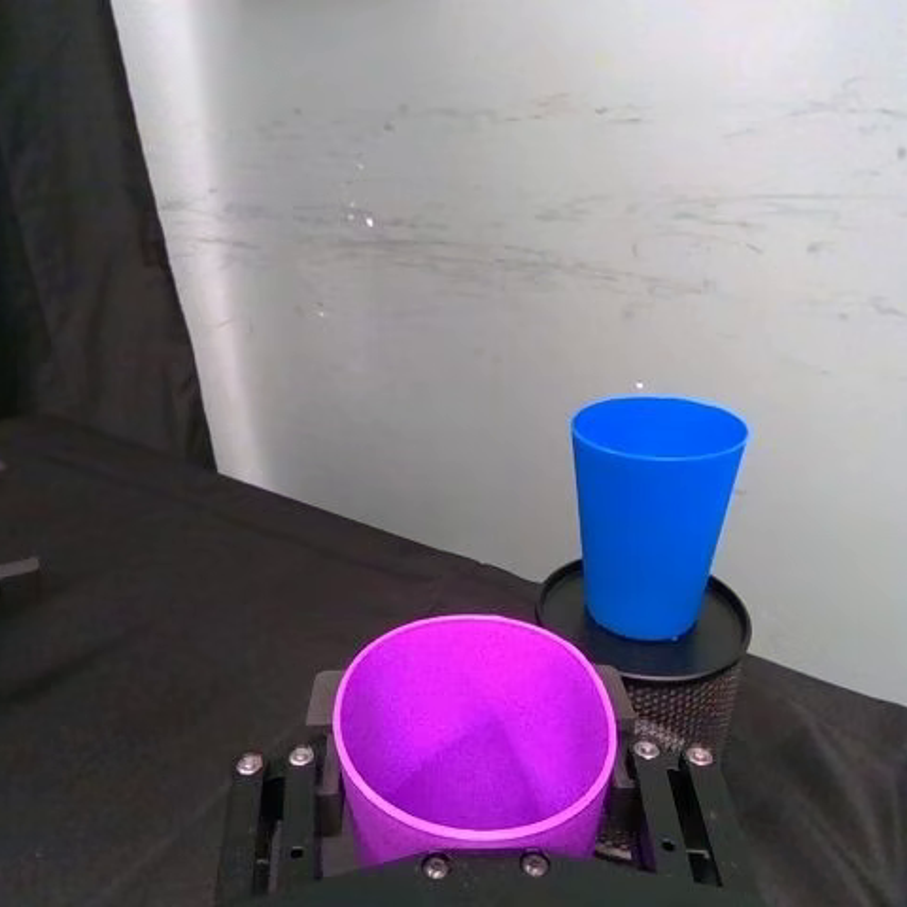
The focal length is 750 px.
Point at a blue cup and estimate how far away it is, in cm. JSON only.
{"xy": [647, 533], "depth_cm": 26.1}
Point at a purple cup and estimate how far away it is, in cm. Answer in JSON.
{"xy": [475, 722], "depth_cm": 16.5}
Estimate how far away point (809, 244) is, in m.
0.578
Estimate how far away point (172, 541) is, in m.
0.557
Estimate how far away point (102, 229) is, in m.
0.858
